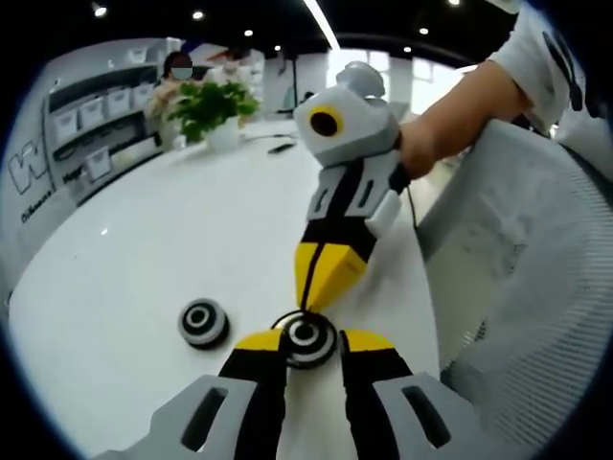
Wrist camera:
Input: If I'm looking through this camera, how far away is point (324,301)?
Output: Depth: 0.125m.
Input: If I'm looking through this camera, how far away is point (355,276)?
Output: Depth: 0.129m.
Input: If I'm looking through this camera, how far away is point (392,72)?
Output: Depth: 3.329m.
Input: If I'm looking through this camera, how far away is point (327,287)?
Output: Depth: 0.122m.
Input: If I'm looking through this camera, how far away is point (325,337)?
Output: Depth: 0.119m.
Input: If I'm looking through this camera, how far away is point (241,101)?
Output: Depth: 0.591m.
